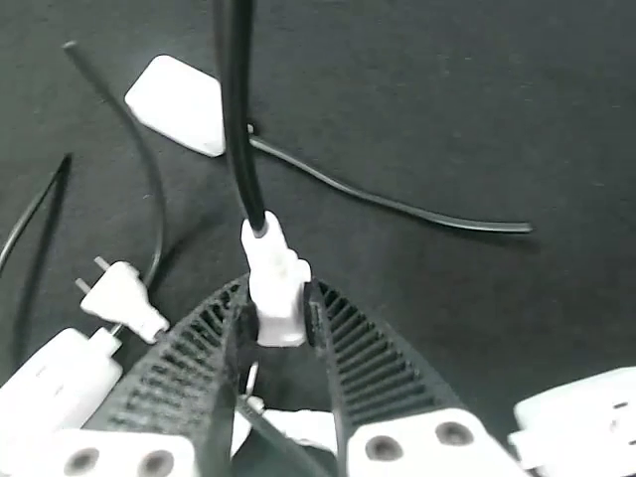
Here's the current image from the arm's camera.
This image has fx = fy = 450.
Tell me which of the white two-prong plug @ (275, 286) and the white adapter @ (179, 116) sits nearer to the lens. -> The white two-prong plug
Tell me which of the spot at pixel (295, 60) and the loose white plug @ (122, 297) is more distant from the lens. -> The spot at pixel (295, 60)
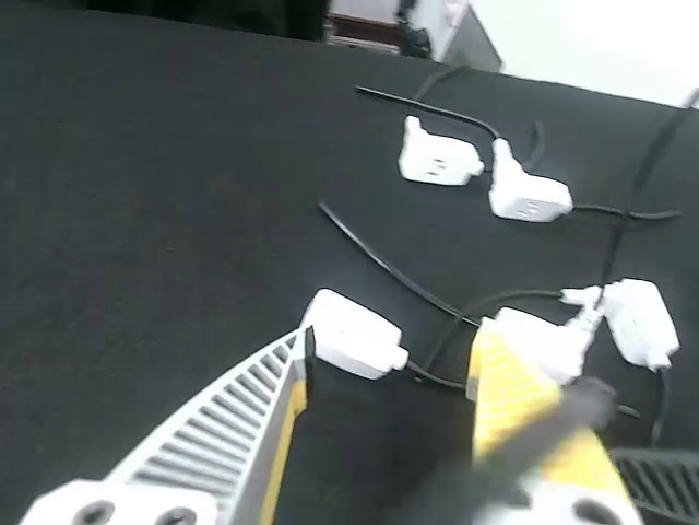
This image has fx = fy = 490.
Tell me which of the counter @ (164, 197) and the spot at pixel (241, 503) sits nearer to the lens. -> The spot at pixel (241, 503)
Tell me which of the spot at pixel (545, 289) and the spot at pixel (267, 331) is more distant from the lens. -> The spot at pixel (545, 289)
